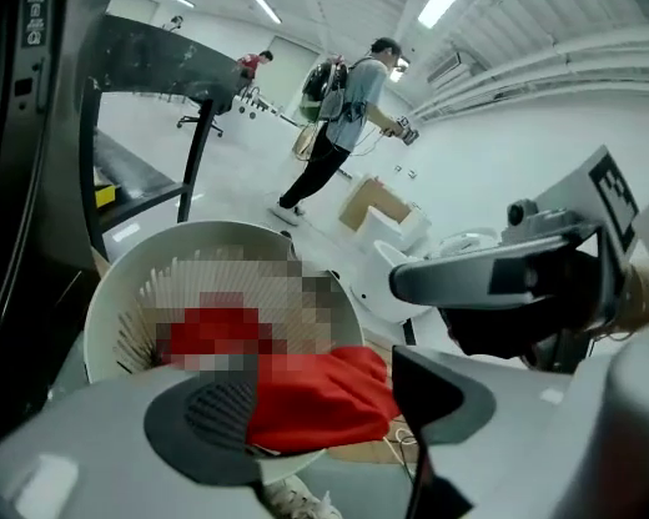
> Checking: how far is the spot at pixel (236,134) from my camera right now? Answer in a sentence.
Relative to the camera, the spot at pixel (236,134) sits at a depth of 232.3 cm.
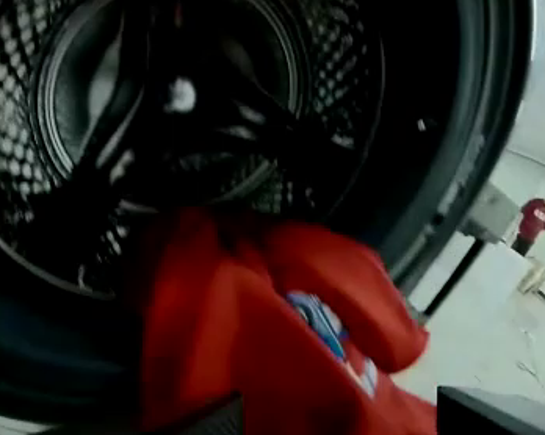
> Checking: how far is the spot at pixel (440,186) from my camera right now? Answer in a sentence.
Relative to the camera, the spot at pixel (440,186) sits at a depth of 17.2 cm.
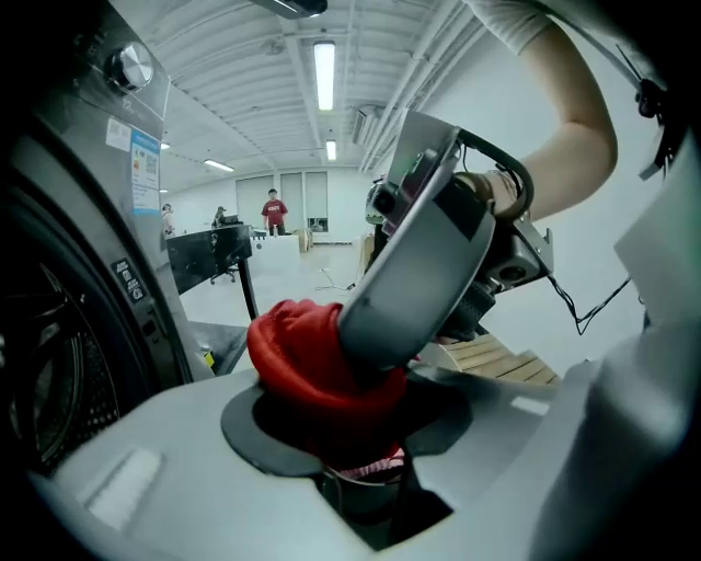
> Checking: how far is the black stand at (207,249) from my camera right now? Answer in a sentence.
Relative to the camera, the black stand at (207,249) sits at a depth of 42.4 cm.
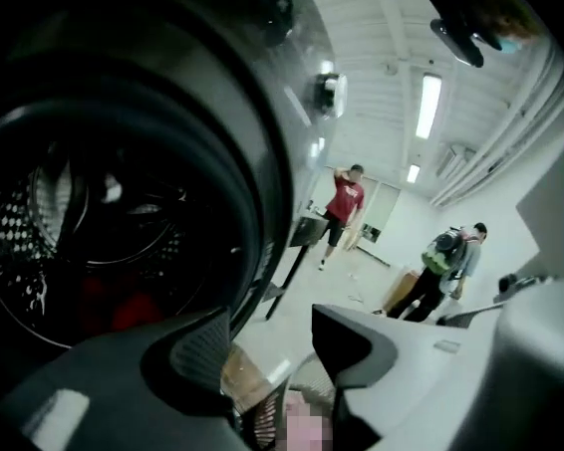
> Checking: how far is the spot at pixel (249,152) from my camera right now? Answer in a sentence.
Relative to the camera, the spot at pixel (249,152) sits at a depth of 12.5 cm.
